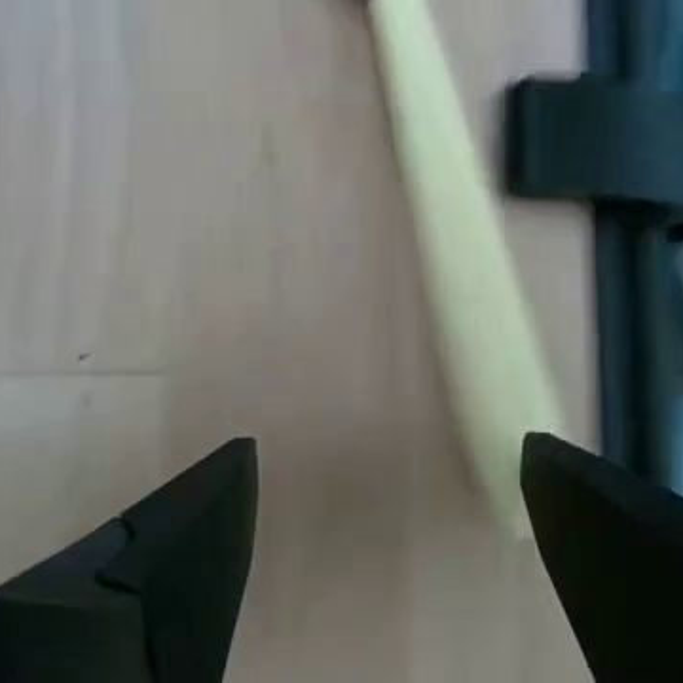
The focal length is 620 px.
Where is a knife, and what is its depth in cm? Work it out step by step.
Position in the image: (446, 285)
Endpoints: (424, 276), (510, 251)
Apparent span = sqrt((510 - 424)^2 + (276 - 251)^2) = 90 px
Real span: about 2.0 cm
Depth = focal length * real span / apparent span = 620 * 2.0 / 90 = 13.8 cm
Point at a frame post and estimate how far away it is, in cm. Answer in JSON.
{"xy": [642, 285], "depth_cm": 14.2}
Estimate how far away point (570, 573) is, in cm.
8.9
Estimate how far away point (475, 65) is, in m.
0.137
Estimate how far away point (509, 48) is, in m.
0.139
